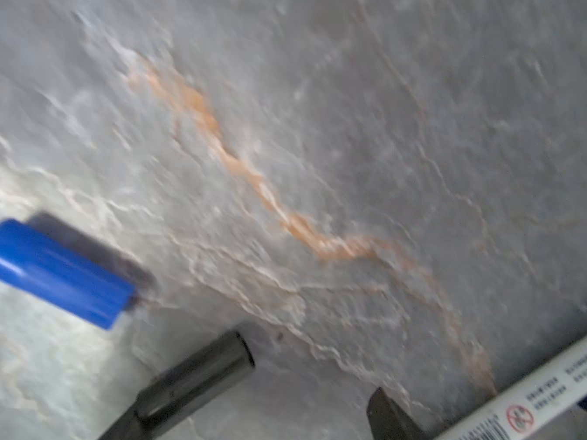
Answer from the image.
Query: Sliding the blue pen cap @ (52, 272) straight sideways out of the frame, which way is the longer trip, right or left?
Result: Right.
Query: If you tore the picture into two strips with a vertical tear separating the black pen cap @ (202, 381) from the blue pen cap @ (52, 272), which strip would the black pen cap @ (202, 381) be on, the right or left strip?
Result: Right.
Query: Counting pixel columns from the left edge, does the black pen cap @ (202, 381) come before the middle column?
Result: Yes.
